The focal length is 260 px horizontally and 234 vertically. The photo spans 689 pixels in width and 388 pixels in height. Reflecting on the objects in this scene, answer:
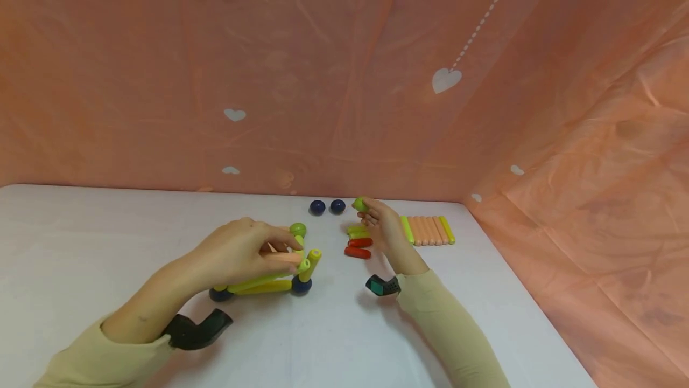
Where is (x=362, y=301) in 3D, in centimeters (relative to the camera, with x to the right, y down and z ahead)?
(2.6, 20.9, 44.3)

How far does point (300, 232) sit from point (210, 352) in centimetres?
23.7

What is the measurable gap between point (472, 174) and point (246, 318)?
600mm

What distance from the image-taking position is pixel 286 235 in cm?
30.1

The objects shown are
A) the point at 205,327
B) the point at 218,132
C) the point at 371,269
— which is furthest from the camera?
the point at 371,269

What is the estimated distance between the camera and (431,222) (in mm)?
621

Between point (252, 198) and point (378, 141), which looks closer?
point (378, 141)

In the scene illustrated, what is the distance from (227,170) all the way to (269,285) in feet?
0.861

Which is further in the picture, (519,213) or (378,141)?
(519,213)

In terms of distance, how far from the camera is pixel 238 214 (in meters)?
0.521

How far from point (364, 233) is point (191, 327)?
1.101 ft

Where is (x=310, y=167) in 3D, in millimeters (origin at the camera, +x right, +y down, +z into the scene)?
(-78, -58, 528)

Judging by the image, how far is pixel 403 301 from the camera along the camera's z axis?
38.5 cm

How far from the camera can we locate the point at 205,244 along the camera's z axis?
9.86 inches

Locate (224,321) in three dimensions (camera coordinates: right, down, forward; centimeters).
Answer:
(-13.2, 15.3, 27.3)

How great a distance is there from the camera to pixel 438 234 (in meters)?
0.591

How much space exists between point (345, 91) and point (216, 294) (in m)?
0.390

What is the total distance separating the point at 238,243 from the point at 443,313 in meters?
0.298

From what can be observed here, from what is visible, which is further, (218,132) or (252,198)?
(252,198)

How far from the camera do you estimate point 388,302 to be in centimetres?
45.2

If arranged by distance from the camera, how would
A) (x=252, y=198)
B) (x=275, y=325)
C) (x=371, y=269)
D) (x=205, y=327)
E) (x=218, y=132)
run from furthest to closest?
(x=252, y=198)
(x=371, y=269)
(x=218, y=132)
(x=275, y=325)
(x=205, y=327)

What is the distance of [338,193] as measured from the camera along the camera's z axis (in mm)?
624

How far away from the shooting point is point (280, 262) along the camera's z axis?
0.300 meters
